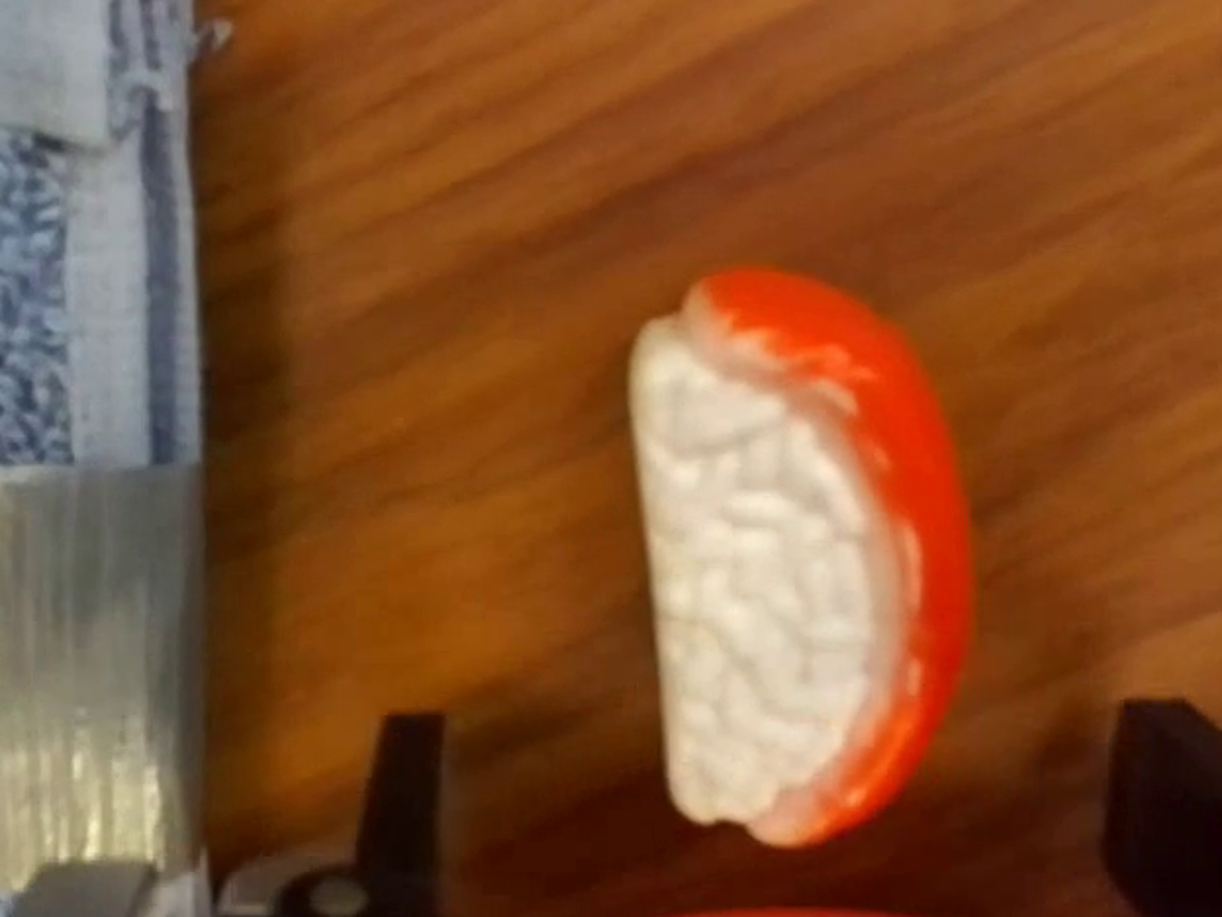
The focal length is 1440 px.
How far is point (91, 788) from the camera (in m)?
0.160
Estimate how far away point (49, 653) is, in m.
0.154
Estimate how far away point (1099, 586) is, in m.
0.167
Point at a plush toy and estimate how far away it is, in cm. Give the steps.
Position in the image: (758, 577)
Opposite edges: (779, 274), (836, 835)
Apparent size = √((836 − 779)² + (835 − 274)²) = 564 px
Real size ≈ 5.7 cm
Distance = focal length × real size / apparent size = 1440 × 5.7 / 564 = 14.6 cm
